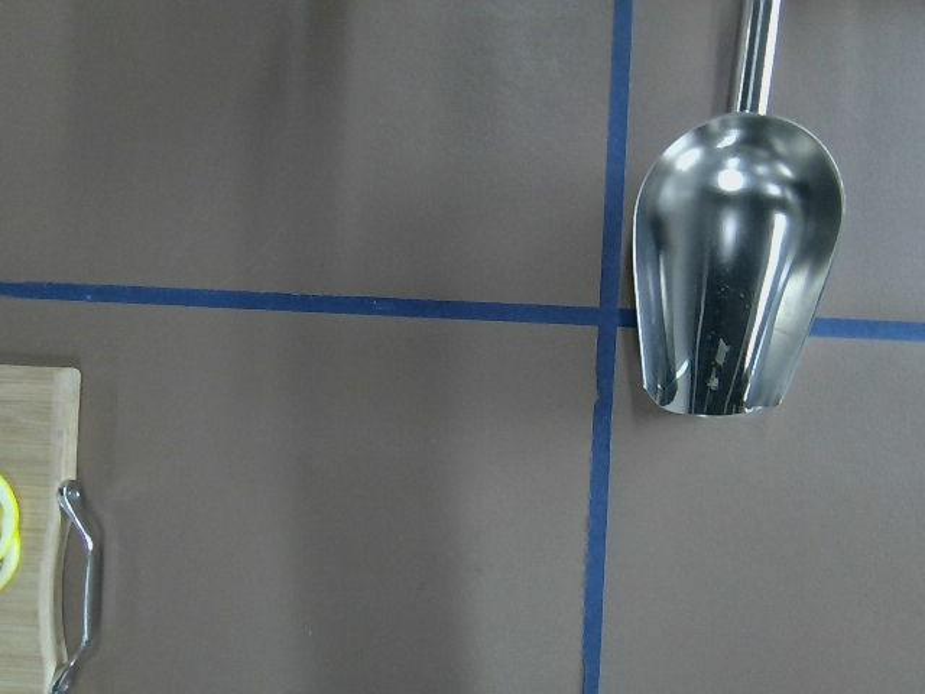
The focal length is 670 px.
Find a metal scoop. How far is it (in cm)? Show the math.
Location: (737, 220)
Edges: (641, 186), (837, 231)
Apparent size = √((837 - 641)² + (231 - 186)²) = 201 px
True size ≈ 9.5 cm
Depth = focal length · true size / apparent size = 670 · 9.5 / 201 = 31.7 cm
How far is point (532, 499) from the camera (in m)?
0.360
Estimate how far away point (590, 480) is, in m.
0.358
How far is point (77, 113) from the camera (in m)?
0.378
